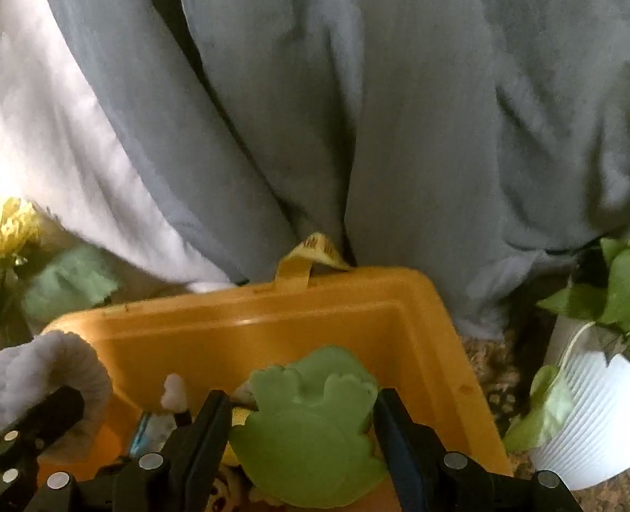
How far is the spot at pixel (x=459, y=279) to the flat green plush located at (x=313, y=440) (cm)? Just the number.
19.7
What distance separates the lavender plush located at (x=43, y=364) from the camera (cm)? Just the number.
10.5
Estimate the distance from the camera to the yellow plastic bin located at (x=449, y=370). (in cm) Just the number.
13.5
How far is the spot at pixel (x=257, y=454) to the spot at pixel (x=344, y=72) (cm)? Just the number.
22.9
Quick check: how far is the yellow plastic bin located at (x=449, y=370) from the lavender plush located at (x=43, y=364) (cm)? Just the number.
18.4
